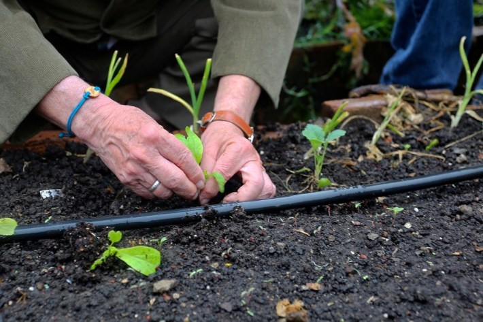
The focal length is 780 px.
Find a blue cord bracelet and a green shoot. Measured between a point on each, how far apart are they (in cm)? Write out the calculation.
Blue cord bracelet: pixel (86, 97), depth ≈ 81.6 cm
Green shoot: pixel (111, 84), depth ≈ 88.5 cm
Difference across the image ≈ 2.5 cm
Depth difference = 88.5 - 81.6 = 6.9 cm
Straight-line distance = sqrt(difference across the image^2 + depth difference^2) = sqrt(2.5^2 + 6.9^2) = 7.3 cm
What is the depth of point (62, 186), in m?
0.892
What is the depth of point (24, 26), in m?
0.845
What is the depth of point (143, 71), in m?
1.158
